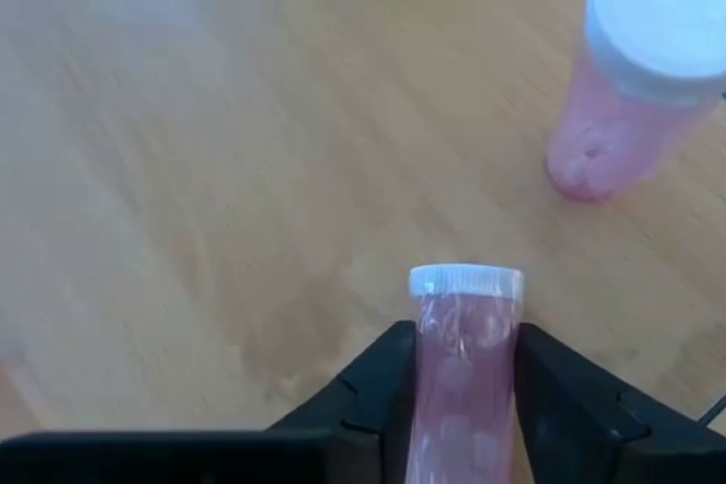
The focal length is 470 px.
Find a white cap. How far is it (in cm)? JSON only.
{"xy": [464, 281], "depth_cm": 10.4}
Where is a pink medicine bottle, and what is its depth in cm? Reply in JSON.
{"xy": [463, 389], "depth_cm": 10.3}
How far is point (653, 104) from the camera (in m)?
0.08
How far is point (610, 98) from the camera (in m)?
0.08
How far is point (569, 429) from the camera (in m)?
0.07
